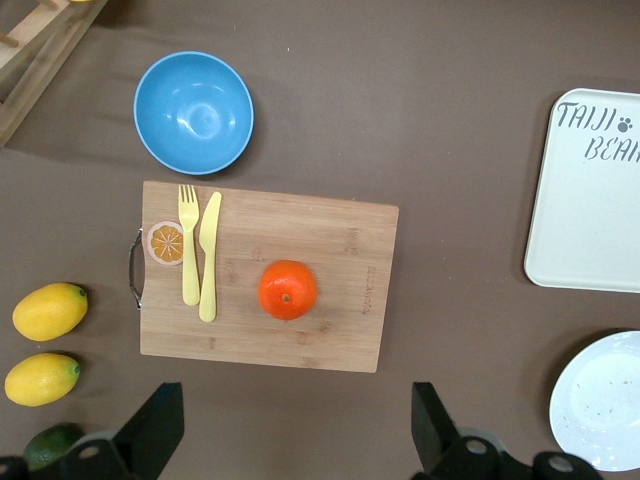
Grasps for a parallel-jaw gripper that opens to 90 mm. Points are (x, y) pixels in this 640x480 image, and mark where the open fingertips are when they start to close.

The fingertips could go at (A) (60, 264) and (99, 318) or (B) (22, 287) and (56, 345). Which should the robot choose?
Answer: B

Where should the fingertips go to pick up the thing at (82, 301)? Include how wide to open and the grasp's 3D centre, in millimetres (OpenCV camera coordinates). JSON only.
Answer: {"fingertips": [[37, 281], [75, 336]], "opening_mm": 86, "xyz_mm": [-350, 85, 505]}

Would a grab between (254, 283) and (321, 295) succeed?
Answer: Yes

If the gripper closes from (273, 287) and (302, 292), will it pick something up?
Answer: No

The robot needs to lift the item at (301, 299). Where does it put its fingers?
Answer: [[253, 282], [322, 295]]

